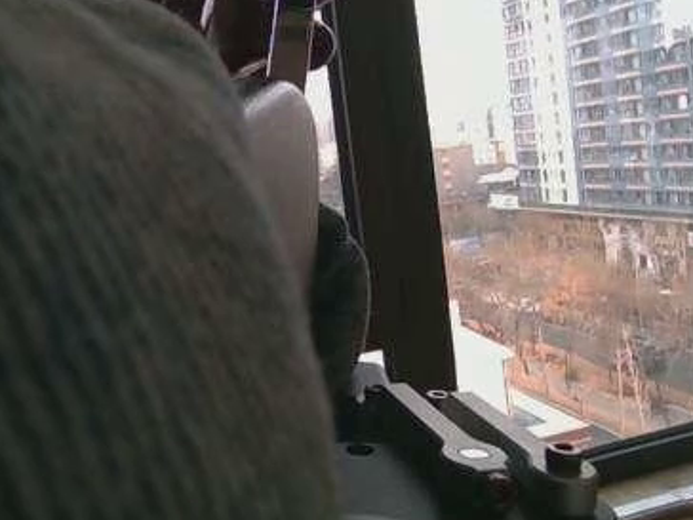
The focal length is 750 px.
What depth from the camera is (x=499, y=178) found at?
1388mm

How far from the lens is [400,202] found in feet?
4.328

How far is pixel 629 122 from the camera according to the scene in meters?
1.461

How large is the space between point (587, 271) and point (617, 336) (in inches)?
5.84

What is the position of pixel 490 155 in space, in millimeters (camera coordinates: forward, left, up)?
(1375, -257, 192)

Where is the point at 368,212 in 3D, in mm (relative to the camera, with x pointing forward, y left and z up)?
(1307, -36, 85)

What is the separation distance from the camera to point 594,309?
4.906 feet

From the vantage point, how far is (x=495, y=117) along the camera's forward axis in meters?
1.367

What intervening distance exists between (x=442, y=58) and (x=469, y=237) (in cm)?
32.5

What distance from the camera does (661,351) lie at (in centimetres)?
155.8

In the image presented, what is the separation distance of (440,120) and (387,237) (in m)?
0.227

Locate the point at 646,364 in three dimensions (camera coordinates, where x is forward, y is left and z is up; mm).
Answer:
(1550, -582, -201)

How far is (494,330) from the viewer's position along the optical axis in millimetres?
1431

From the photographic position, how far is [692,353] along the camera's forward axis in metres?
1.582

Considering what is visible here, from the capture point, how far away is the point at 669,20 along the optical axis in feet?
4.785

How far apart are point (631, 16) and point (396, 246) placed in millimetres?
627

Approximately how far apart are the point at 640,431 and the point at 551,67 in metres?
0.739

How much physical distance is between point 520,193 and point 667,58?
39.7 centimetres
